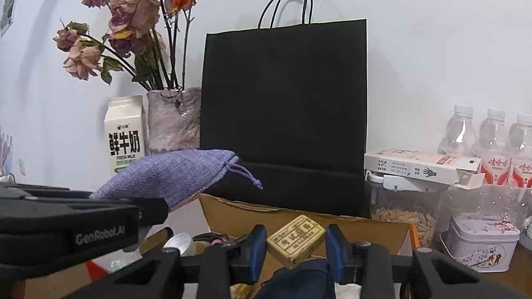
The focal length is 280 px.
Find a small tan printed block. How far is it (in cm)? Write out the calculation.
Pixel: (296, 240)
Edges: (285, 224), (309, 257)
Span in pixels = √((309 - 285)² + (257 - 224)²) = 41 px
True span ≈ 2.3 cm
Distance from the camera = focal length · true span / span in pixels = 280 · 2.3 / 41 = 15.7 cm
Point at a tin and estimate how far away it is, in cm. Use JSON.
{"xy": [480, 242], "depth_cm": 30.6}
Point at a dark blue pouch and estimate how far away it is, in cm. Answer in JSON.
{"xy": [296, 282], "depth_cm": 22.2}
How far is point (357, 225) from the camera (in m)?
0.351
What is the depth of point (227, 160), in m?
0.240
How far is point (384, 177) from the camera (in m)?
0.348
